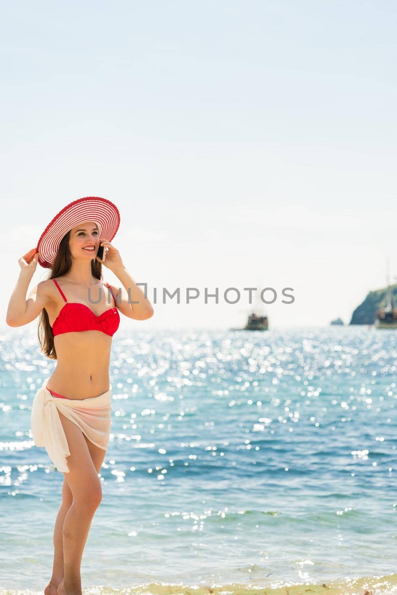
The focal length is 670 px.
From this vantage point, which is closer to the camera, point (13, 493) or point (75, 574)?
point (75, 574)

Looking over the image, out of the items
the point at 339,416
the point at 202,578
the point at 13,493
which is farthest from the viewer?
the point at 339,416

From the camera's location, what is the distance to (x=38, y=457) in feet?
42.9

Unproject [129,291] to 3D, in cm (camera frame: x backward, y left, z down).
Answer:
(-494, 51, -4)

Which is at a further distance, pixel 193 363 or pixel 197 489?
pixel 193 363

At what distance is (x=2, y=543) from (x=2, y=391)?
25593mm

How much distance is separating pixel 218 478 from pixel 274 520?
9.94 ft

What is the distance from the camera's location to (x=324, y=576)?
6149 millimetres

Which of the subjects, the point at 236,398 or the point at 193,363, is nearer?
the point at 236,398

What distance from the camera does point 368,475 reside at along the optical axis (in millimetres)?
11214

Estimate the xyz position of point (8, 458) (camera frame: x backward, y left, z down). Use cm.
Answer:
(-1300, 371, 315)

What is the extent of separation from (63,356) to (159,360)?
198ft

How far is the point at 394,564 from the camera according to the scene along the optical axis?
646cm

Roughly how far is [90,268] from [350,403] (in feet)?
70.0

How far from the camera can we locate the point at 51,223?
4.63 meters

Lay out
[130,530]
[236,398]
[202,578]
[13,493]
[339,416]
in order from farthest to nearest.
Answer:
[236,398], [339,416], [13,493], [130,530], [202,578]

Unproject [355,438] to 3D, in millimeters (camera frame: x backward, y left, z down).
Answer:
(-16019, -3742, 3360)

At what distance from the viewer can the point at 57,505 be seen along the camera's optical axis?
8.98 m

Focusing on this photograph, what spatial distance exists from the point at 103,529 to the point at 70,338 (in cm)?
408

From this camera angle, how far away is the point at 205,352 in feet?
261

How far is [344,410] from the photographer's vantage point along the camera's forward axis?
2261 cm

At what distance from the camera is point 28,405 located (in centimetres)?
2517

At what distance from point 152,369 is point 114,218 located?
46.5 meters
